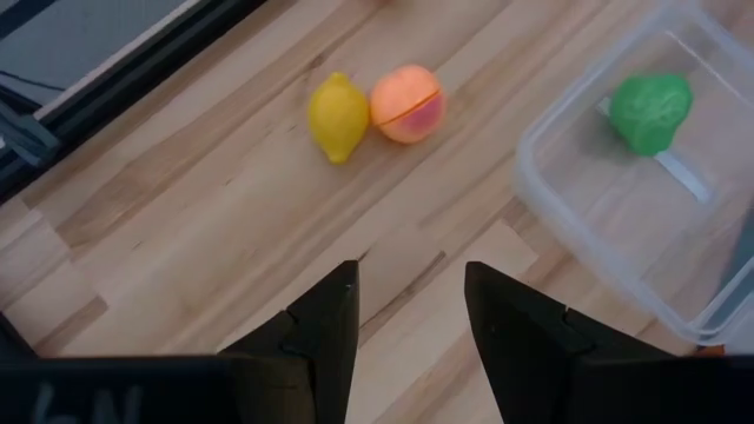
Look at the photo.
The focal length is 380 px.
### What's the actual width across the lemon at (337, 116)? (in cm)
The lemon at (337, 116): about 4.6 centimeters.

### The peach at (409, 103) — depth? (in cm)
Roughly 25.2 centimeters from the viewpoint.

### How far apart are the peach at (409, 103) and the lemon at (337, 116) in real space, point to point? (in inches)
Estimated: 1.9 inches.

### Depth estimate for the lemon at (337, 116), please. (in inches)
Depth: 10.1 inches.

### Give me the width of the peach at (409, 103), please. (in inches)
Close to 2.0 inches.

